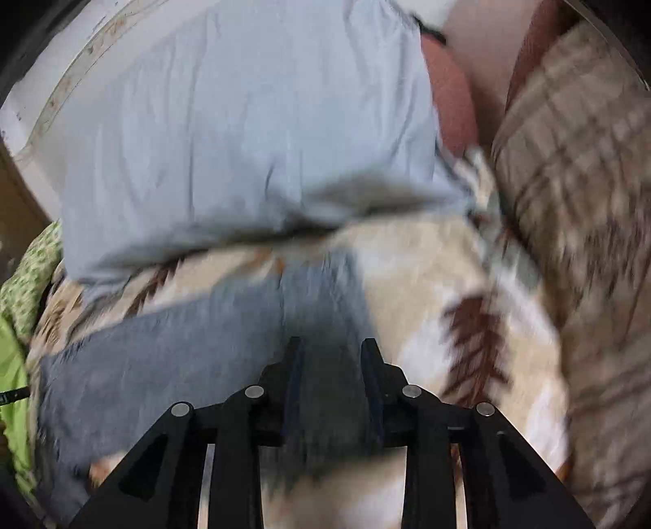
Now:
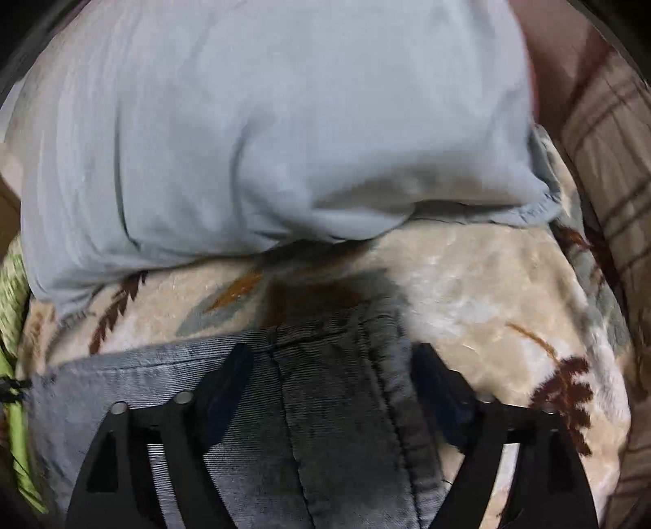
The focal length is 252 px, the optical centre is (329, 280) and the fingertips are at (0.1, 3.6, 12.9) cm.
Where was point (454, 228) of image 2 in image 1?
[394, 217]
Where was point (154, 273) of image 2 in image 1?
[191, 255]
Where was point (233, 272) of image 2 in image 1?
[252, 250]
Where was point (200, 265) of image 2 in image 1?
[229, 247]
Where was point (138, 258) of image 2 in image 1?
[190, 238]
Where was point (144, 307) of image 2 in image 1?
[183, 278]
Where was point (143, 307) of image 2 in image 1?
[182, 278]
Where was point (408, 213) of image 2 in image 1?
[359, 207]
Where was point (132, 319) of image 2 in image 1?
[172, 287]
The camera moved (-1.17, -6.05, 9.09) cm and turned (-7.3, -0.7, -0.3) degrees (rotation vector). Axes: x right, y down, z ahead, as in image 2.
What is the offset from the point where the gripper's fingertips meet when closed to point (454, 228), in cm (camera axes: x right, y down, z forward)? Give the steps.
Match in image 1: (394, 217)
Lens distortion: too large to triangulate
Depth ≈ 14.5 cm
Right of the camera ≈ 8.0 cm
Down from the camera ≈ -3.3 cm
Offset = (right, down, depth) - fingertips = (8.0, -3.3, 14.5) - (0.1, 3.6, 12.9) = (7.9, -6.9, 1.6) cm
Between the fingers? no
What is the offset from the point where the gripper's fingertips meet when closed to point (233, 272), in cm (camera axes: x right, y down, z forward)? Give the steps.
Match in image 1: (252, 250)
Lens distortion: small
Without the rotation = (252, 250) rotated by (7.3, 0.7, 0.3) degrees = (254, 217)
Parallax in y = 217 - 272 = -55 px
Pixels from centre = 217 - 280 = -63 px
Depth = (focal length · move down - pixels from centre · move ahead) / parallax = (252 · (-6.05) - (-63) · 9.09) / (-55) = (-1524.6 - (-572.67)) / (-55) = -951.93 / (-55) = 17.3 cm
Right of the camera ≈ -6.9 cm
Down from the camera ≈ -0.5 cm
Offset = (right, down, depth) - fingertips = (-6.9, -0.5, 17.3) - (0.1, 3.6, 12.9) = (-7.0, -4.1, 4.4) cm
Between the fingers? no
